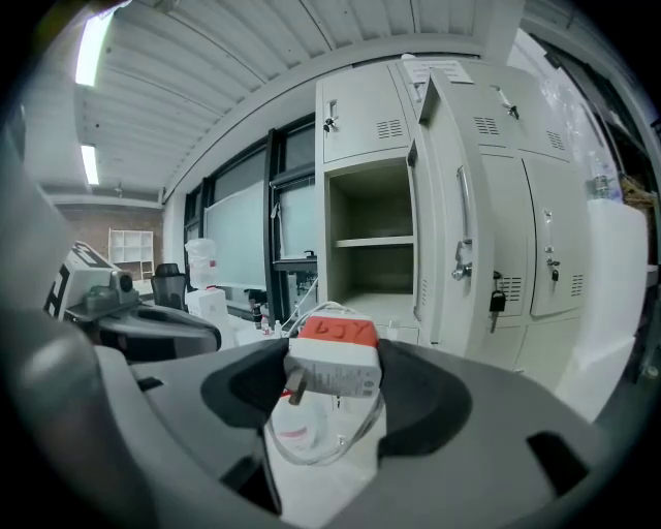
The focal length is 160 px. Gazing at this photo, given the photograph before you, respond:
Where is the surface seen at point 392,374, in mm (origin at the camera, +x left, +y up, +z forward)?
(-33, -59, 71)

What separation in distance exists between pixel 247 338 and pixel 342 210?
1491 mm

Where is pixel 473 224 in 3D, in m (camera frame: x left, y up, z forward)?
(-0.141, 0.040, 0.123)

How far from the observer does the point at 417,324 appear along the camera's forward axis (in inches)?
14.12

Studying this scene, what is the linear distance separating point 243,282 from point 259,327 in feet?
2.150

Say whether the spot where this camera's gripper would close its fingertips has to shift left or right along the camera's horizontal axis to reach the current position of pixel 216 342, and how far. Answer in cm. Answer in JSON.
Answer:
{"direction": "left", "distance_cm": 9.9}

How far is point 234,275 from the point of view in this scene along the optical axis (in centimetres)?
189.7

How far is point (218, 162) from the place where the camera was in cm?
189.0

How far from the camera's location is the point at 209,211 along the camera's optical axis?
2.188 metres

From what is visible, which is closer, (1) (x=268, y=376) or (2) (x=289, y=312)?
(1) (x=268, y=376)

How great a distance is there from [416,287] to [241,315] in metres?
2.151

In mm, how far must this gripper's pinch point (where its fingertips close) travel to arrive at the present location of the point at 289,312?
1711

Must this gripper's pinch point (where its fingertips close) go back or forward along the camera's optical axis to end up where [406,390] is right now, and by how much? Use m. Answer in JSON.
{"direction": "back", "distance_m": 0.047}

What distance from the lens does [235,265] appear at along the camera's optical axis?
73.37 inches

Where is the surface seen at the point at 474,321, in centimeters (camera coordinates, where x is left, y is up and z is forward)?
(-14.7, -5.9, 12.4)

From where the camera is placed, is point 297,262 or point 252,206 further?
point 252,206

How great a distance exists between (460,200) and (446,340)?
0.206 metres

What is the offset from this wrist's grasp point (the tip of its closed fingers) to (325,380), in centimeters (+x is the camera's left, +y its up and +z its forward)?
(-0.3, -1.1, -3.1)

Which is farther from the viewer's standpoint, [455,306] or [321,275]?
[321,275]

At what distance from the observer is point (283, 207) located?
149.5 centimetres

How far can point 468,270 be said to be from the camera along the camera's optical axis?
5.44 inches

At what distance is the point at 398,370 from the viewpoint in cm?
6.7

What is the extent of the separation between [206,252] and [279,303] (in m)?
0.879

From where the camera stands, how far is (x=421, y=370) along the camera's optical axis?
5.2 centimetres

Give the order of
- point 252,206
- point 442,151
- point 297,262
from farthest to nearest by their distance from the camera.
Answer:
1. point 252,206
2. point 297,262
3. point 442,151

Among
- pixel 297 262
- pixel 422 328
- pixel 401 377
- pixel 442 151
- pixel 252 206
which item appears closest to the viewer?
pixel 401 377

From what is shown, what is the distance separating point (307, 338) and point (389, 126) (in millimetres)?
544
